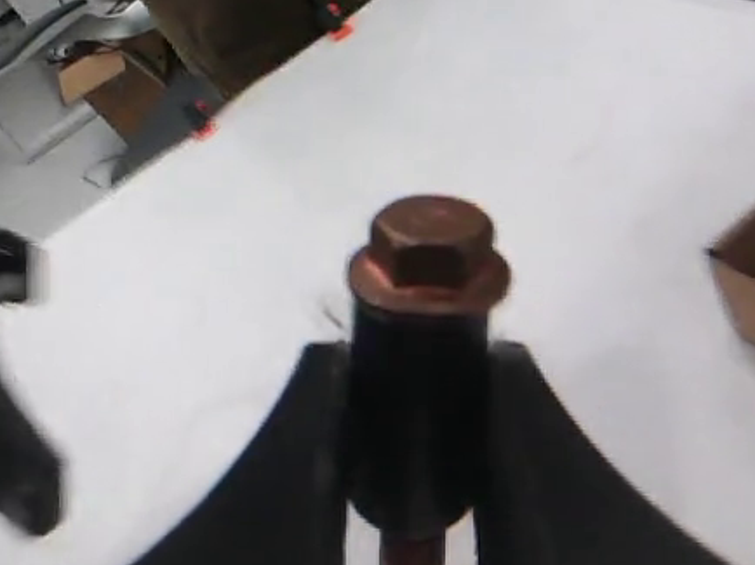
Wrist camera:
What would you say the width of the copper hex-head bolt at x=428, y=259 is? Report lengths in cm. Roughly is fine. Leave out the unit. Answer: 2
How much distance separates the camera from the copper hex-head bolt at x=428, y=259? Report lengths in cm. Roughly is fine. Leave out the unit. Answer: 10
